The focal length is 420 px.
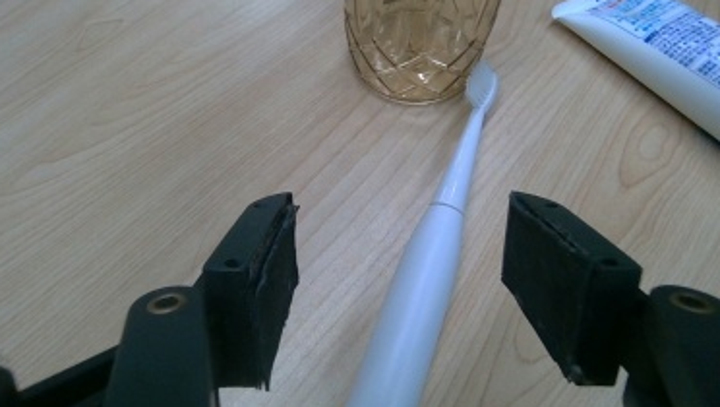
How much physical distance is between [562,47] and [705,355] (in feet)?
0.720

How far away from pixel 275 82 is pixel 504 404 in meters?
0.189

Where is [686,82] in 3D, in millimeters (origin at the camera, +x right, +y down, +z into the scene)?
(155, -58, 199)

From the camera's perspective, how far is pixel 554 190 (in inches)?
7.89

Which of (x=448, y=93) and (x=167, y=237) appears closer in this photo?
(x=167, y=237)

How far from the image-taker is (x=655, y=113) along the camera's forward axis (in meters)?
0.216

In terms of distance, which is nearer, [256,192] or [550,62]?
[256,192]

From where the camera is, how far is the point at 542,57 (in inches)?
9.12

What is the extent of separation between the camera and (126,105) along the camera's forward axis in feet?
0.738

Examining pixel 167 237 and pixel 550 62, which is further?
pixel 550 62

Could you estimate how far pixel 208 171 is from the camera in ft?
0.684

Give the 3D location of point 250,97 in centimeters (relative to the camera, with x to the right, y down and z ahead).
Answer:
(-5.9, -5.7, 22.6)

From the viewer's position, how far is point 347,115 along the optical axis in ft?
0.722

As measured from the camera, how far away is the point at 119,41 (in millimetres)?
243

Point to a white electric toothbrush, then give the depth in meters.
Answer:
(428, 258), 0.172 meters

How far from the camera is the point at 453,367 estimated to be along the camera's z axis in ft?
0.562

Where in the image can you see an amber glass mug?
(420, 28)

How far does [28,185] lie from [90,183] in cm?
3.2

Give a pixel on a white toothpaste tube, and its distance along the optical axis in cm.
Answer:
[684,59], 19.8 cm

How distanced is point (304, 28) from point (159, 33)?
0.086 metres
